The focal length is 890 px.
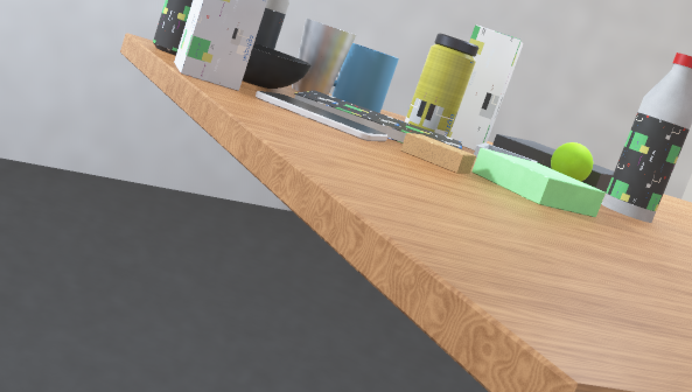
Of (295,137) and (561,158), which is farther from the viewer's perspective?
(561,158)

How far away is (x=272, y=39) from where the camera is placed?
123.0 cm

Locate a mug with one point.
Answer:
(365, 77)

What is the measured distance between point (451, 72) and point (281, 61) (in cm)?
22.3

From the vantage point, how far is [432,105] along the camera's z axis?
1.145 meters

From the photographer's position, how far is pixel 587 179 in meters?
1.244

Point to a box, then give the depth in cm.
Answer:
(486, 85), 122.7 cm

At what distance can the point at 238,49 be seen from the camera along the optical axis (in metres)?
0.958

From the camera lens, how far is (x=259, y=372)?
7.542 feet

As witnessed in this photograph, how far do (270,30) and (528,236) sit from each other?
2.147 feet

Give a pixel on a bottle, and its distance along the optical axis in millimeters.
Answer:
(654,142), 1055 millimeters

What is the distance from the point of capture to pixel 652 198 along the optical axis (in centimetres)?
106.8

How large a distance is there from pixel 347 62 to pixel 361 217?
0.796 meters

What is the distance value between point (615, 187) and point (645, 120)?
0.087 m

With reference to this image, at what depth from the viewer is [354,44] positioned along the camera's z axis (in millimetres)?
1298

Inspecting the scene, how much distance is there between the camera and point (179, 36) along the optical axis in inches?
44.01

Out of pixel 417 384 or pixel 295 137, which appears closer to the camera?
pixel 295 137

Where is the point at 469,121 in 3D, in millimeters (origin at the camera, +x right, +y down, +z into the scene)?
(173, -104, 1238)

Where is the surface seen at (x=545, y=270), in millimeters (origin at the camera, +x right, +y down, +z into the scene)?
(127, 47, 566)
